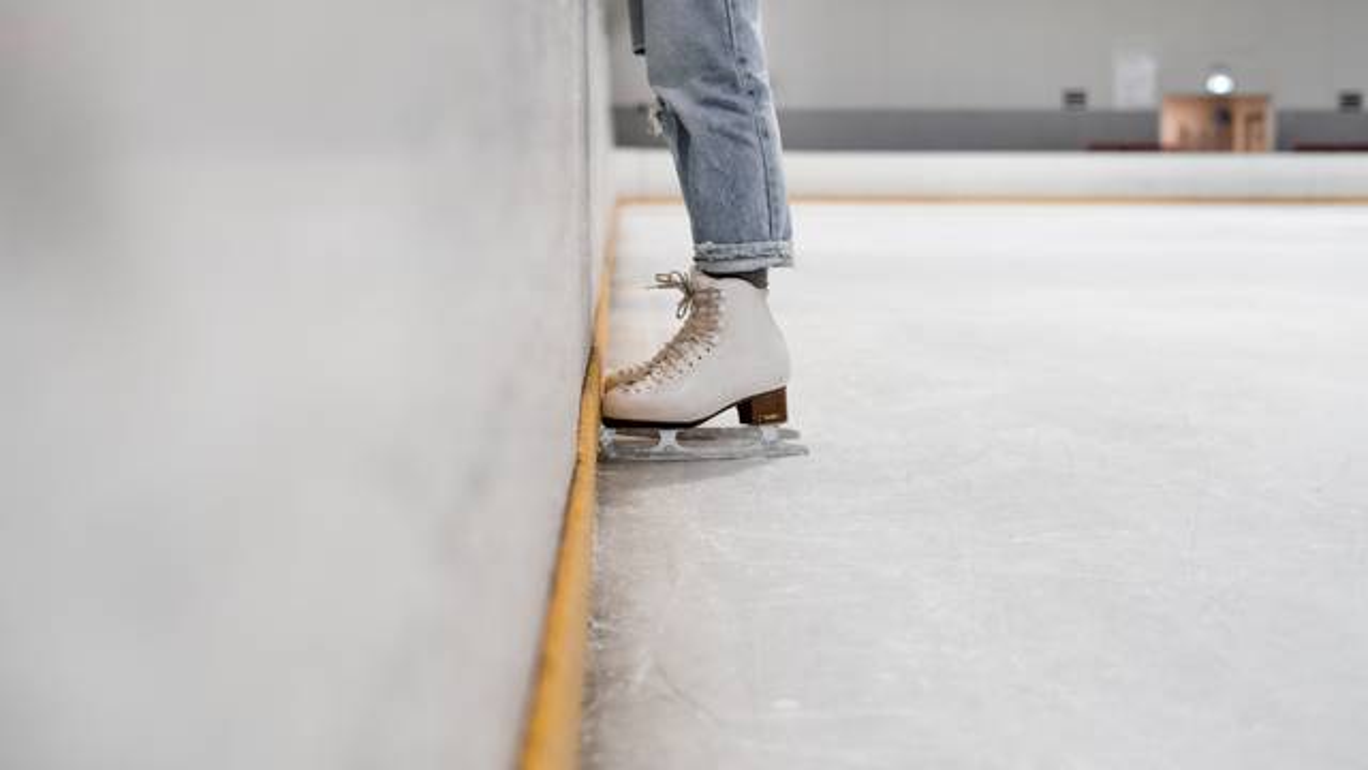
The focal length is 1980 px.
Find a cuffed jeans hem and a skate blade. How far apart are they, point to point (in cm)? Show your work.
Cuffed jeans hem: at (742, 257), depth ≈ 264.8 cm
Skate blade: at (697, 443), depth ≈ 272.5 cm
Offset in the image plane ≈ 25.8 cm
Depth offset = 272.5 - 264.8 = 7.7 cm
Distance = sqrt(offset in the image plane^2 + depth offset^2) = sqrt(25.8^2 + 7.7^2) = 26.9 cm
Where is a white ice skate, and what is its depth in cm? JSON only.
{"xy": [704, 381], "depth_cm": 268.3}
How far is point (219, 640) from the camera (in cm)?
118.6
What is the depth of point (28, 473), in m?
1.124
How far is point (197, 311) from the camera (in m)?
1.179
